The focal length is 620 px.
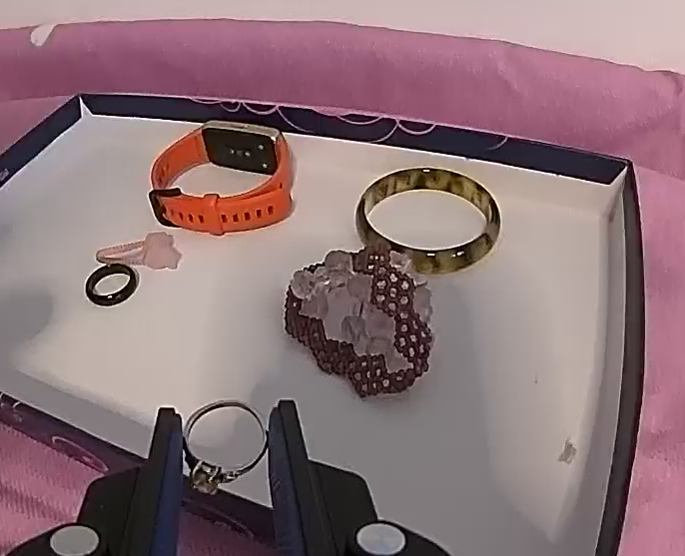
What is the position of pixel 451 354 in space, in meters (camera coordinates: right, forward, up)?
(0.039, 0.212, -0.027)

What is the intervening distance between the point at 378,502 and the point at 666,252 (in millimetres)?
165

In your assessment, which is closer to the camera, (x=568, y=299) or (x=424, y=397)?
(x=424, y=397)

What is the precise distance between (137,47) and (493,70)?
230 mm

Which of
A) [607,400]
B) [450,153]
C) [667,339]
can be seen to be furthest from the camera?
[450,153]

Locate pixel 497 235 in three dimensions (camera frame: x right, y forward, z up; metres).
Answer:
(0.066, 0.254, 0.018)

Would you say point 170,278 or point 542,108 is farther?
point 542,108

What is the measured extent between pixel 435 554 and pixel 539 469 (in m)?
0.114

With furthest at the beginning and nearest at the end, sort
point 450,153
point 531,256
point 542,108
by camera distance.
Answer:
1. point 542,108
2. point 450,153
3. point 531,256

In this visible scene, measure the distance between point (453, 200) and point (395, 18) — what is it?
12.2cm

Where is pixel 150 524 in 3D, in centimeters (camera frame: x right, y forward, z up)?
(-2.7, 8.0, -3.6)

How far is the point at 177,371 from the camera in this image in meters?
0.211

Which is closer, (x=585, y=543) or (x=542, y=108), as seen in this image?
(x=585, y=543)

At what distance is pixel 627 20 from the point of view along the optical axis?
10.90 inches

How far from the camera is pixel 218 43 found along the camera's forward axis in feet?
1.153

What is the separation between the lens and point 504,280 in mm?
236

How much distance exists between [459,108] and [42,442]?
0.260 meters

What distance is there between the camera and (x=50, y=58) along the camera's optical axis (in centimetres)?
39.4

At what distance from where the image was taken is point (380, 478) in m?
0.179

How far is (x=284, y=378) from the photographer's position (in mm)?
207

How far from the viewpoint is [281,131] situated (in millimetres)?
292

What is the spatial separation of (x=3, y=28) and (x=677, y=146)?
495 mm

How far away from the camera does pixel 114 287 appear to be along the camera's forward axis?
242 millimetres
